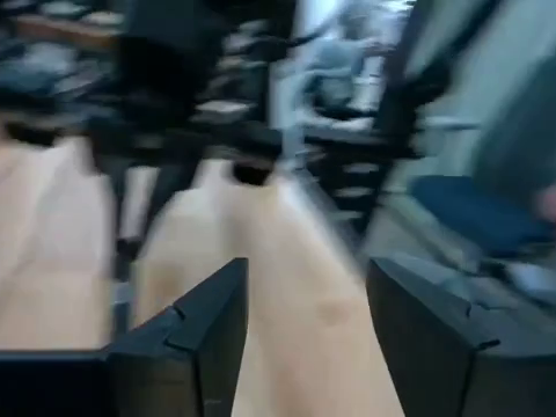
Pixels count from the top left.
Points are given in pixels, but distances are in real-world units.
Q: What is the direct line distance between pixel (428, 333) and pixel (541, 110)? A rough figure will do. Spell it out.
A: one hundred eighty-six centimetres
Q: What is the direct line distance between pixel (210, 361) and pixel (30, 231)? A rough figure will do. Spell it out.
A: twenty-four centimetres
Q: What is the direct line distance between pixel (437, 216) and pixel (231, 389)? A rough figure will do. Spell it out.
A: one hundred fifty-eight centimetres
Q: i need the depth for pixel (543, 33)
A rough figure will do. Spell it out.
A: one hundred eighty-three centimetres
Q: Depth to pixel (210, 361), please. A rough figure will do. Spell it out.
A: seven centimetres
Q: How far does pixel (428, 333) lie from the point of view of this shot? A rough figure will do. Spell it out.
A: seven centimetres
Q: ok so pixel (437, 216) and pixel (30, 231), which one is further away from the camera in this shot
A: pixel (437, 216)
